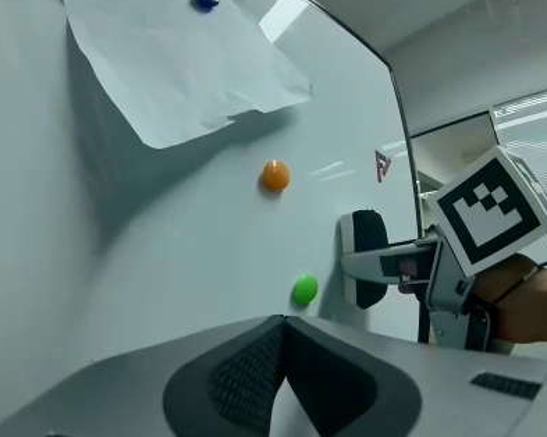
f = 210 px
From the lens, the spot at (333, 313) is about 23.7 cm away.
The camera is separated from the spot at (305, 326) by 9.3 cm.
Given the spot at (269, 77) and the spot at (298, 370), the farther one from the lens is the spot at (269, 77).
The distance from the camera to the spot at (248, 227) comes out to 18.9 cm.
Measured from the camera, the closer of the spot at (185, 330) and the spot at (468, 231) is the spot at (468, 231).
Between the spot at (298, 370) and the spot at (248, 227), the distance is 12.4 cm.
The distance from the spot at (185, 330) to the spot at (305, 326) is 10.9 cm.
